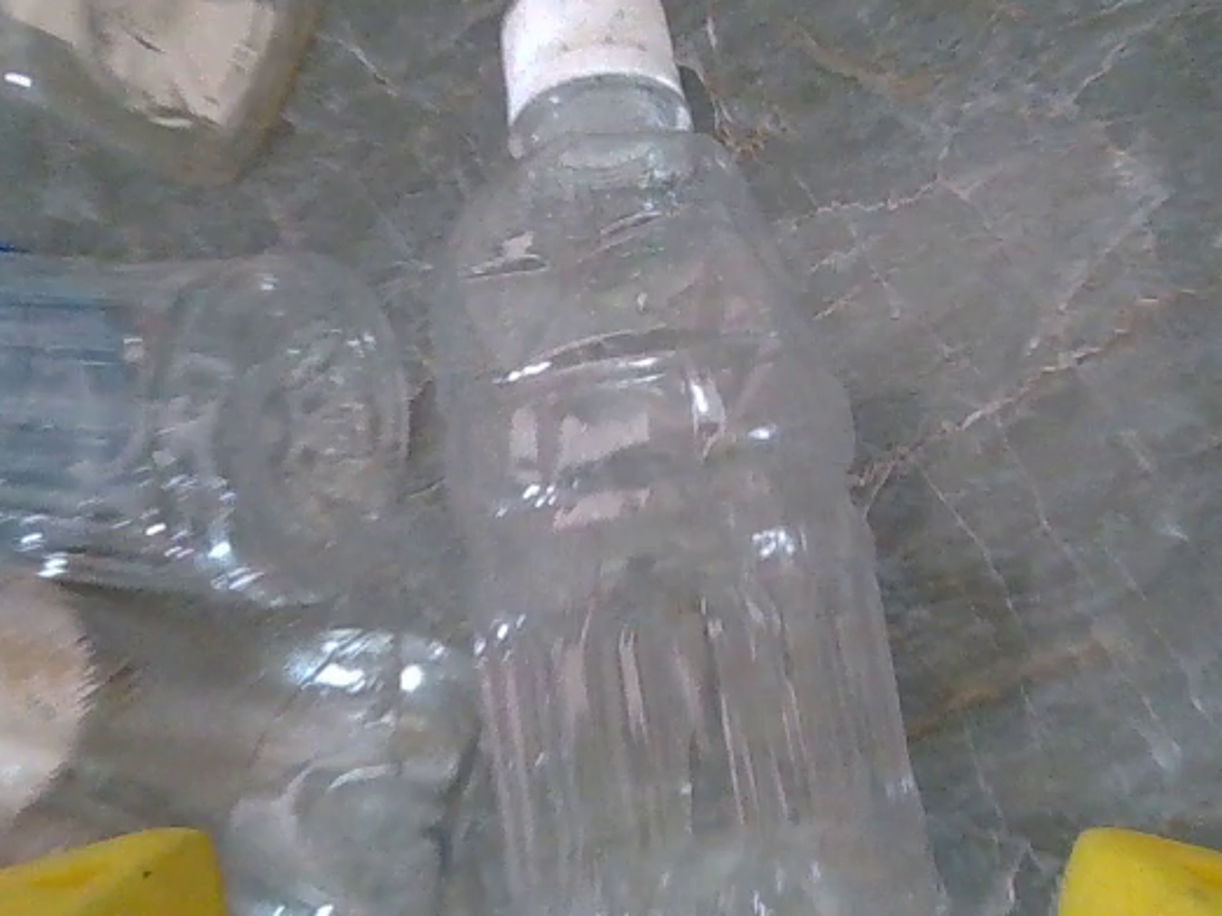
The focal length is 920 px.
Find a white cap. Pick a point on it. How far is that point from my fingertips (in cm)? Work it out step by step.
Where the fingertips would meet: at (641, 871), depth ≈ 9.3 cm
White cap: at (578, 26), depth ≈ 14.9 cm
Ahead = object depth - fingertip depth = 14.9 - 9.3 = 5.6 cm
Right of the fingertips ≈ -1.0 cm
Down from the fingertips ≈ -11.7 cm
Distance = sqrt(ahead^2 + right^2 + down^2) = sqrt(5.6^2 + (-1.0)^2 + (-11.7)^2) = 13.0 cm
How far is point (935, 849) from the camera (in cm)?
18.1
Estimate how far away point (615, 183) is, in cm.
14.1
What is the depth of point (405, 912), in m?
0.208
